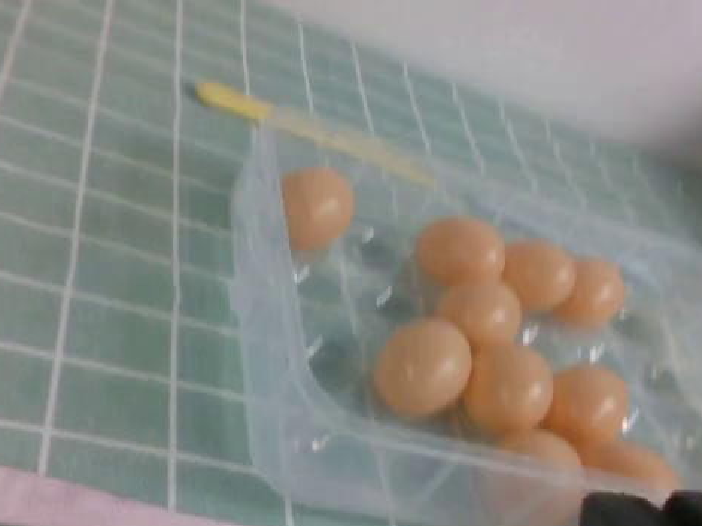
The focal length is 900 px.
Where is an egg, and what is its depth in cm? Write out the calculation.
Location: (424, 364)
Endpoints: (386, 405), (461, 330)
Size in the image = sqrt((461 - 386)^2 + (405 - 330)^2) = 106 px
Actual size: about 4.8 cm
Distance from the camera = focal length * actual size / size in the image = 900 * 4.8 / 106 = 40.8 cm
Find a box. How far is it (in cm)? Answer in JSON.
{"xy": [270, 373], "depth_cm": 35.1}
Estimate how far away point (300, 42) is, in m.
0.66
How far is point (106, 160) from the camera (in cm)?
45.8
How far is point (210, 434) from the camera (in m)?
0.37
